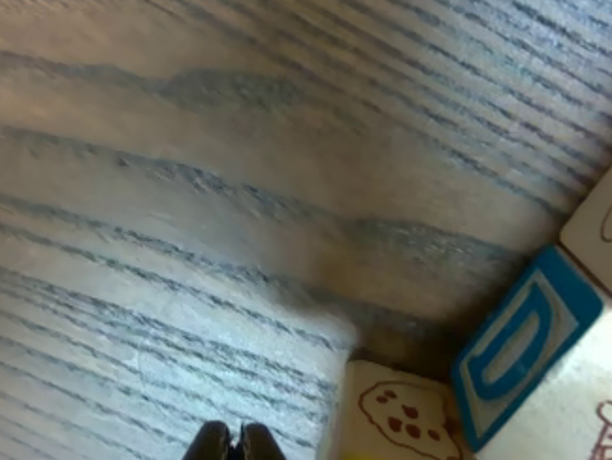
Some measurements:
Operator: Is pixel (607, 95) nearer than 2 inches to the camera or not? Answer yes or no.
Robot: no
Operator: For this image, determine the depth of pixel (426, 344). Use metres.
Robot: Roughly 0.120 metres from the viewpoint.
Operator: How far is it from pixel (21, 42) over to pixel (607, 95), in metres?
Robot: It's about 0.104 metres.
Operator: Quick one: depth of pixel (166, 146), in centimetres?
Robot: 11.4 centimetres.
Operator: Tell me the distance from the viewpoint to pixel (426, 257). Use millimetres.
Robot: 115 millimetres or so.
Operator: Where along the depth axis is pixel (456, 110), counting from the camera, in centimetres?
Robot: The depth is 10.8 centimetres.
